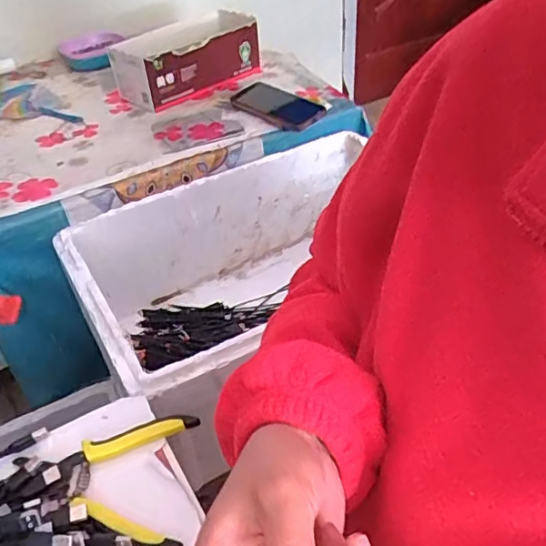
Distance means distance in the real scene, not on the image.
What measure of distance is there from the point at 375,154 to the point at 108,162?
2.055 ft

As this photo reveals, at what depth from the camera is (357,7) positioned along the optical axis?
1.682m

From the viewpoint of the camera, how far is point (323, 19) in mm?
1729

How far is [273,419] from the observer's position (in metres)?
0.296

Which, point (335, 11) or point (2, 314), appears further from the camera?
point (335, 11)

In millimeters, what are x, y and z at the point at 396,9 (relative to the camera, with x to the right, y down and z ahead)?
(415, -886, 1831)

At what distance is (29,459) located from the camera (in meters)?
0.475

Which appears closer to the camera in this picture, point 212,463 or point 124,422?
point 124,422

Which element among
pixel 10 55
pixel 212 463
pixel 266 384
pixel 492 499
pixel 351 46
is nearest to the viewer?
pixel 492 499

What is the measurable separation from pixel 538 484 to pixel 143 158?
737mm

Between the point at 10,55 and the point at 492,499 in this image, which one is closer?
the point at 492,499

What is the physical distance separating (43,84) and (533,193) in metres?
1.099

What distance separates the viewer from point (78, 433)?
50.0 centimetres

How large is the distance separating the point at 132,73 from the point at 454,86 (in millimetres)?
810

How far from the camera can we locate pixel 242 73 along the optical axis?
1.049 metres

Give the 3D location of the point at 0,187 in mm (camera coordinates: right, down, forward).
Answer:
(-399, -126, 796)

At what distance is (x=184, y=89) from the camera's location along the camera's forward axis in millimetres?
968

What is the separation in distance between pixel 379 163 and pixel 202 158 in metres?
0.586

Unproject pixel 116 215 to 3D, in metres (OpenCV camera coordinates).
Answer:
(-0.226, -0.084, 0.787)

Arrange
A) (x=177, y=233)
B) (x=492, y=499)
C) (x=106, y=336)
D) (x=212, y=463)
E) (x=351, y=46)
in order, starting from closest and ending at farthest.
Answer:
(x=492, y=499) → (x=106, y=336) → (x=212, y=463) → (x=177, y=233) → (x=351, y=46)

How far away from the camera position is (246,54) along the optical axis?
1026mm

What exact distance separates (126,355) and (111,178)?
324 millimetres

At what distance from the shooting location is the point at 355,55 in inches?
70.12
